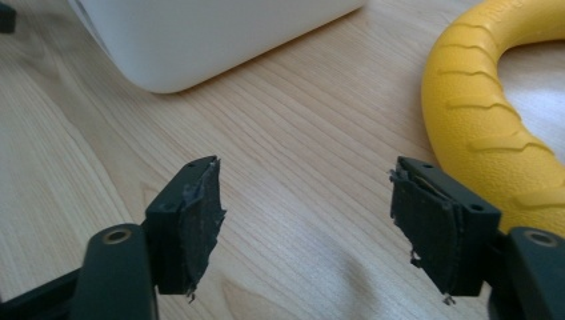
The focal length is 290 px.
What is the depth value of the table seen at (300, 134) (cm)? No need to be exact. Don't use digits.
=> eighteen centimetres
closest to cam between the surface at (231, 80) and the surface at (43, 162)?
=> the surface at (43, 162)
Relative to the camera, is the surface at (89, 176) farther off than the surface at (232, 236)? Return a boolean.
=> true
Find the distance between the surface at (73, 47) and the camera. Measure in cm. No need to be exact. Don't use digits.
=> twenty-five centimetres
